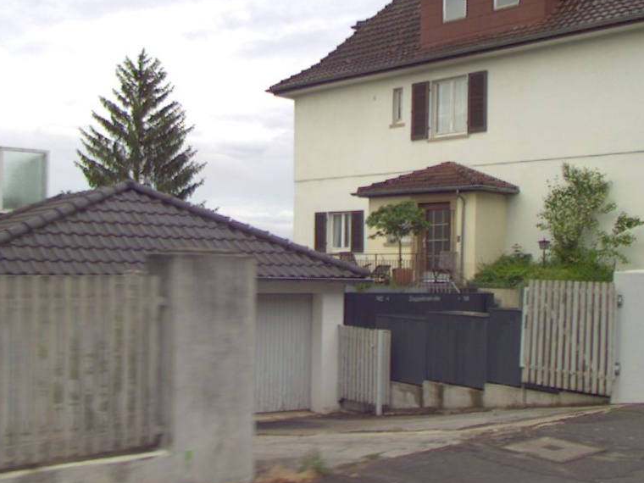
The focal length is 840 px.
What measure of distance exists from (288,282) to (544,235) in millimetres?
10428

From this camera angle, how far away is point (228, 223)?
1425 centimetres

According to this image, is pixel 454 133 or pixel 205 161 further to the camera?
pixel 205 161

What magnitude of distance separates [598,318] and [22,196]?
12.0 m

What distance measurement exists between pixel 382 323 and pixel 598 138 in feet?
32.3

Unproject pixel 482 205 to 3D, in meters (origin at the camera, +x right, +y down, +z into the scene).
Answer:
(3.98, -0.85, 22.02)

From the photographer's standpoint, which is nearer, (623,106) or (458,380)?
(458,380)

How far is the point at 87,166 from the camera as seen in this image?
1453 inches

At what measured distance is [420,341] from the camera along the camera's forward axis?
13.6 metres

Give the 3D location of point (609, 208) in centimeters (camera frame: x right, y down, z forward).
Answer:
(675, -72, 2110)

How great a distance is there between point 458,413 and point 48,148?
11347 mm

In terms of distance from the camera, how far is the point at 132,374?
4857 millimetres

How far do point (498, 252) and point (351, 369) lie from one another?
930 centimetres

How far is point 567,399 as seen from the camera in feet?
37.0

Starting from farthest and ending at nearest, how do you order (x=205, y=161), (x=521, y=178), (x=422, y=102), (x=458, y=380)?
(x=205, y=161), (x=422, y=102), (x=521, y=178), (x=458, y=380)

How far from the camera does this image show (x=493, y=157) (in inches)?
919

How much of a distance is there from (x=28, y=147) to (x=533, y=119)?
41.8 feet

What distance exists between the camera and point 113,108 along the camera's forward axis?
38.7 m

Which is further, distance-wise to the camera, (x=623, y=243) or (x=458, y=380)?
(x=623, y=243)

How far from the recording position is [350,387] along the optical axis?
47.2 ft

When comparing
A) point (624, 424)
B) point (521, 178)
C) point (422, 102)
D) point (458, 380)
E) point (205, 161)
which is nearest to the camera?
point (624, 424)

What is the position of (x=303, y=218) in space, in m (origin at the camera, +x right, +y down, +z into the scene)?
(-0.66, -0.73, 27.92)

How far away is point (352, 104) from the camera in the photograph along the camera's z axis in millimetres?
26627
